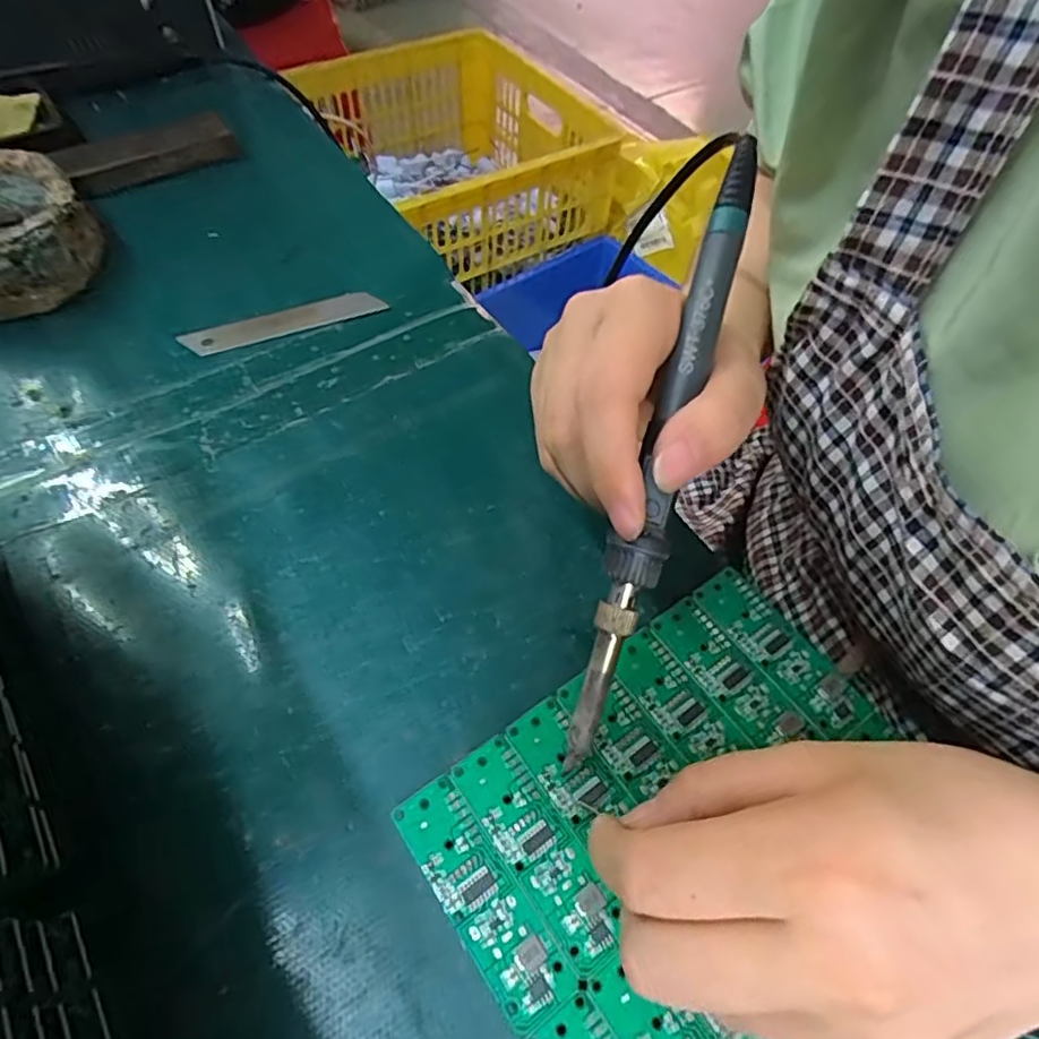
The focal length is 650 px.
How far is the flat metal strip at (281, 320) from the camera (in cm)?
32.6
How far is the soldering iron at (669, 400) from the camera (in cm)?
20.0
